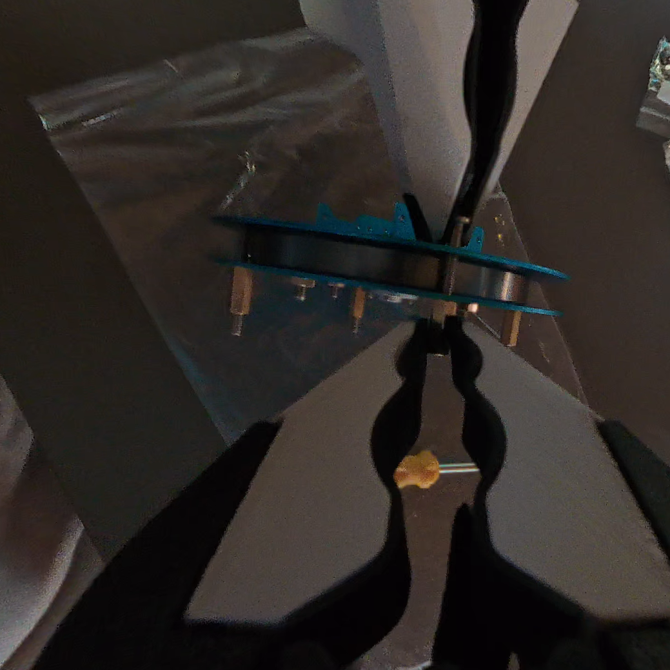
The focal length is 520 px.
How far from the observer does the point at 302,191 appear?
0.241 m

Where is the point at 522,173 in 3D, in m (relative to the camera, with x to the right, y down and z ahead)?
(0.102, -0.085, 0.267)

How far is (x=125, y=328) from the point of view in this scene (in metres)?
0.224

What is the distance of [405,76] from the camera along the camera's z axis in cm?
11.2

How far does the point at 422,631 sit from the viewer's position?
0.243 m

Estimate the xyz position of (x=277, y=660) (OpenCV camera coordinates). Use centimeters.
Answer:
(-0.6, 3.8, 6.1)

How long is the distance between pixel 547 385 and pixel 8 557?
19.3 centimetres

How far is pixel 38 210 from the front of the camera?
22.0 cm

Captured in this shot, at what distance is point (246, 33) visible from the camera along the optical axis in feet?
0.785

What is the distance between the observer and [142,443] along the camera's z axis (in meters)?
0.223

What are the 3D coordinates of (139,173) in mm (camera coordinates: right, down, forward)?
(-70, -61, 228)

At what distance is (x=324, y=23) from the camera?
0.139 meters

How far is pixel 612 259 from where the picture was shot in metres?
0.279
